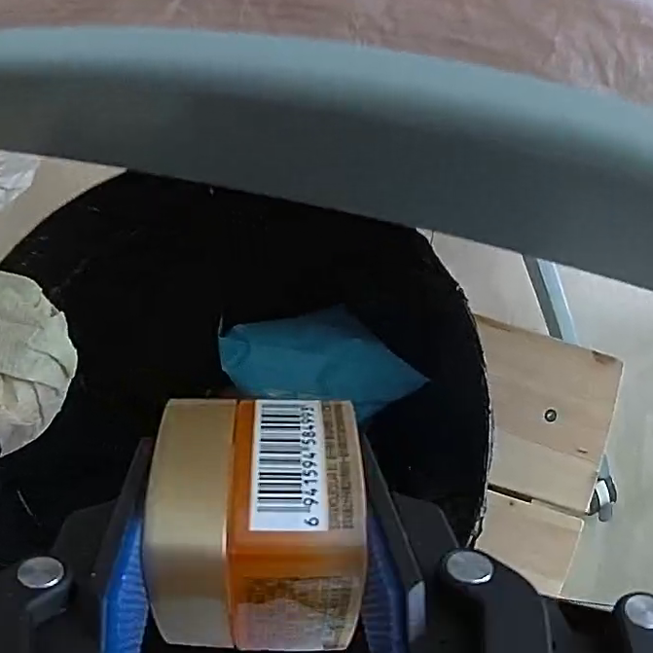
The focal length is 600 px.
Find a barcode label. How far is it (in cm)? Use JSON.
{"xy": [286, 435], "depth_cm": 11.0}
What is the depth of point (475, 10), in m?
0.104
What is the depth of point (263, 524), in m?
0.096
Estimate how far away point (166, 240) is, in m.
0.283
